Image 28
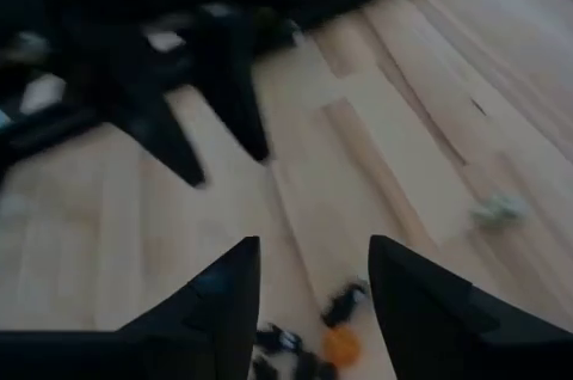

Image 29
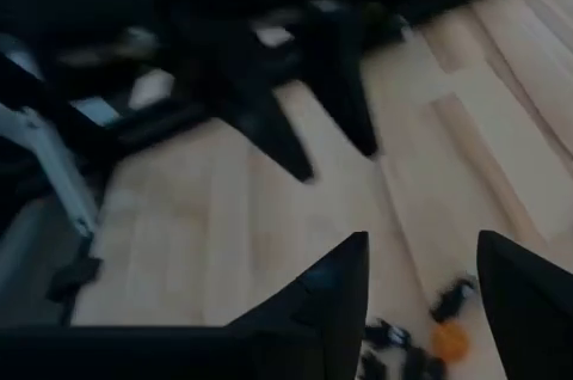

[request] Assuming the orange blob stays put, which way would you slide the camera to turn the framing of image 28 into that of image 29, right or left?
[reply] left
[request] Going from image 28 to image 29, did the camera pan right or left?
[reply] left
